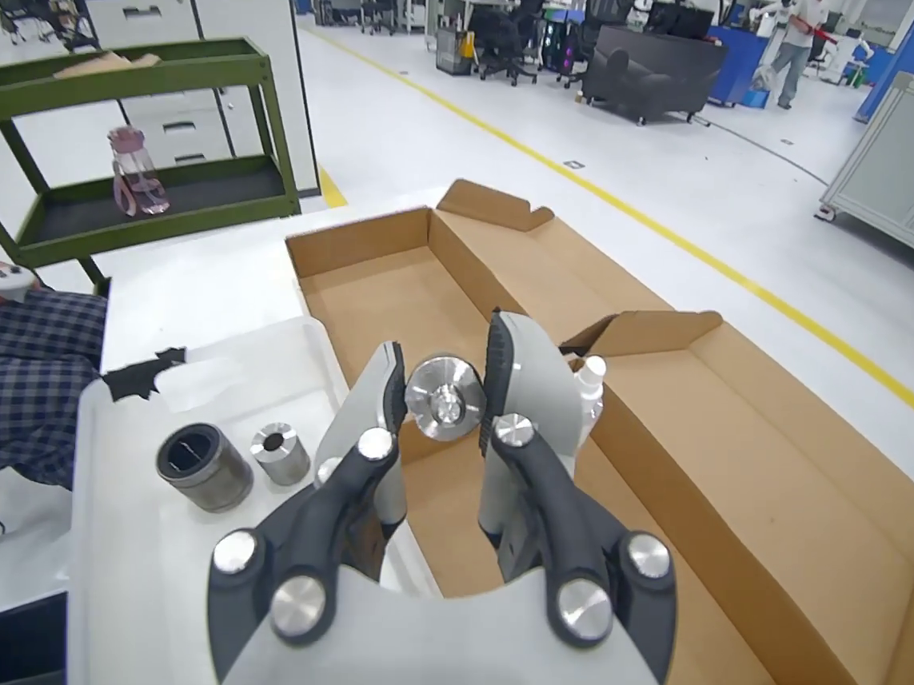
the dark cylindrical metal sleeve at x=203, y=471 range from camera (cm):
29.2
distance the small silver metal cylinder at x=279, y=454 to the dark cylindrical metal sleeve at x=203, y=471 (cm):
5.5
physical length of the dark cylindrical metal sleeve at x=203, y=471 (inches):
3.3
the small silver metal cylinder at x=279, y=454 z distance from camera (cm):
32.3
